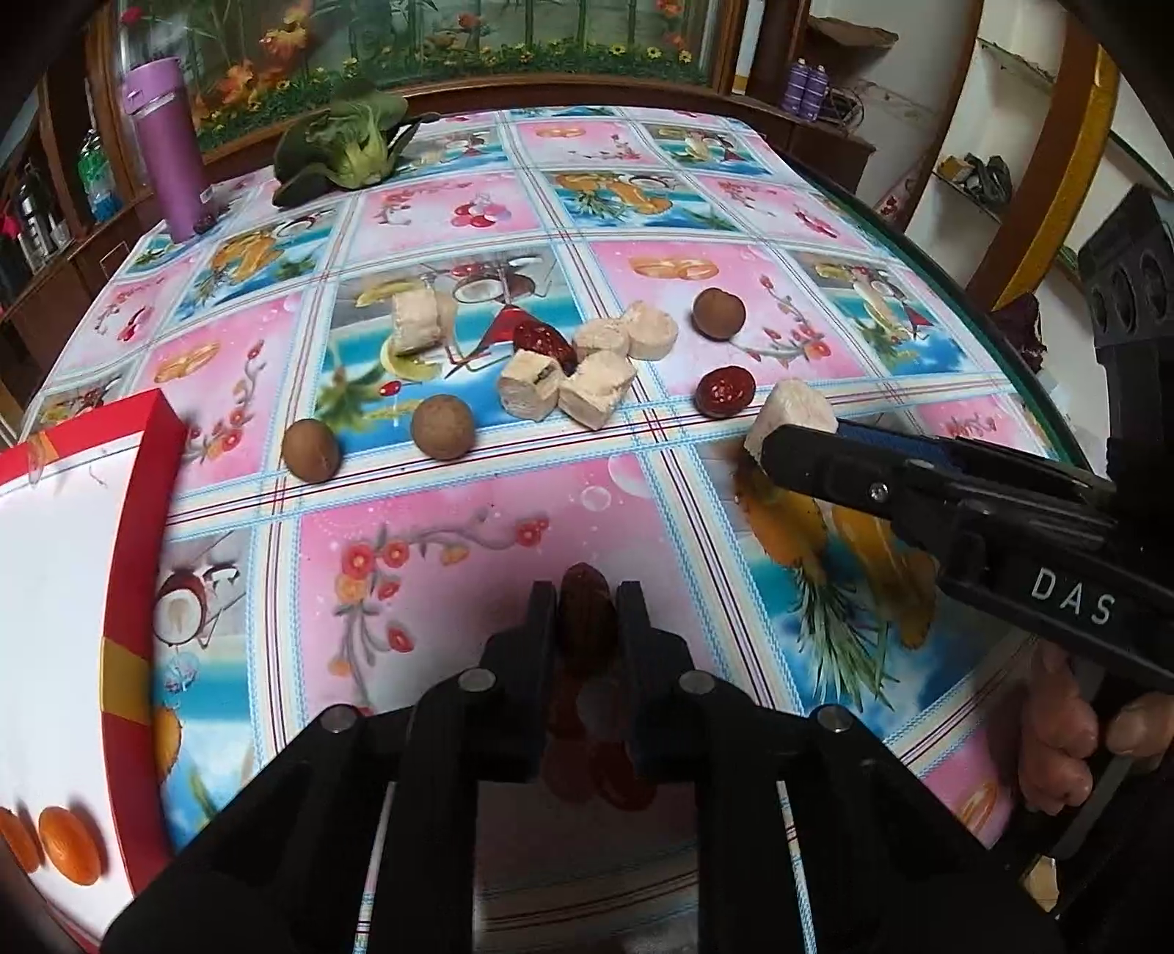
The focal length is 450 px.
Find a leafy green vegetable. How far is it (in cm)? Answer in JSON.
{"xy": [345, 147], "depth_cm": 24.7}
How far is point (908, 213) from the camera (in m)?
0.885
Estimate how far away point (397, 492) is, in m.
0.143
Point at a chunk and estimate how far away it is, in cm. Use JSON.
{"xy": [793, 408], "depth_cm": 12.3}
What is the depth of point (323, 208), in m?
0.271
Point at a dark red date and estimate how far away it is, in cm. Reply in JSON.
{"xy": [585, 635], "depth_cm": 11.3}
